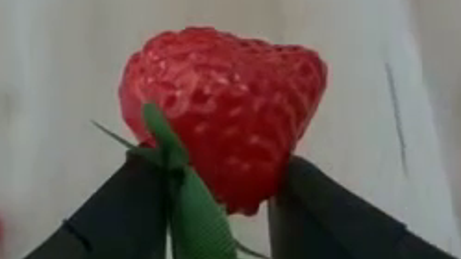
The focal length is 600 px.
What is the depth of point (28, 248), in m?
0.19
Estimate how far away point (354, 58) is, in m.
0.20
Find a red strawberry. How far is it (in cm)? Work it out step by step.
Pixel: (236, 87)
Opposite edges: (127, 61), (296, 143)
Apparent size = sqrt((296 - 127)^2 + (143 - 61)^2) = 188 px
Real size ≈ 2.9 cm
Distance from the camera = focal length * real size / apparent size = 600 * 2.9 / 188 = 9.3 cm
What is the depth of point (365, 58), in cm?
20.0
